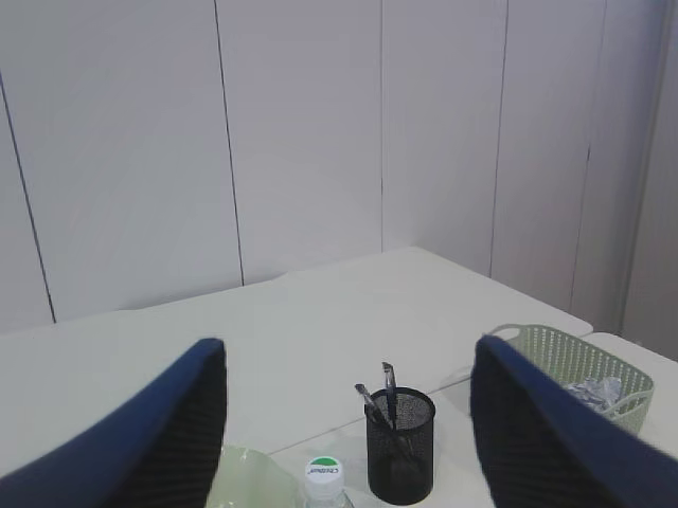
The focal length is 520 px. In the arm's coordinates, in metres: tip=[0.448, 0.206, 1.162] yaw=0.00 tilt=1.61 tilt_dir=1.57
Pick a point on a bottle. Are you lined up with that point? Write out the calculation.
Bottle: at (325, 492)
Where the gripper would land, going straight down: below the picture
Error right in the picture: about -0.015 m
Error up in the picture: about 0.220 m
Picture right, in the arm's axes = (cos(yaw), sin(yaw)) = (cos(0.00), sin(0.00)) = (1.000, 0.000)
Picture up, in the arm's axes = (-sin(yaw), cos(yaw)) = (0.000, 1.000)
Move = error right * picture right + error up * picture up = -0.015 * (1.000, 0.000) + 0.220 * (0.000, 1.000) = (-0.015, 0.220) m
Target = tip + move = (0.448, 0.206) + (-0.015, 0.220) = (0.433, 0.426) m
Length of the move = sqrt((-0.015)^2 + 0.220^2) = 0.221 m
Lined up (within 0.02 m)? 0.221 >= 0.02, so no
